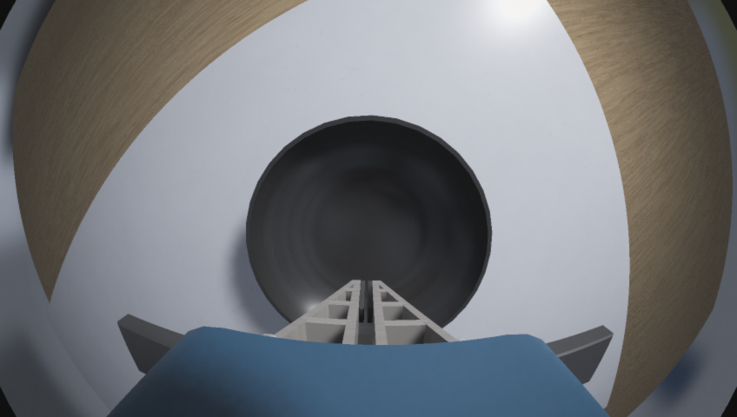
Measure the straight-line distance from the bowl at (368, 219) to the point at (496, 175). That's roughly 10.2 cm.
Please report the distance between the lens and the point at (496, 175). It's roughly 17.5 cm from the lens.
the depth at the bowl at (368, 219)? I'd say 18.0 cm.
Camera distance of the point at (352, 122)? Roughly 13.8 cm from the viewpoint.
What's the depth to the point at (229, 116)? 17.3 cm or so.
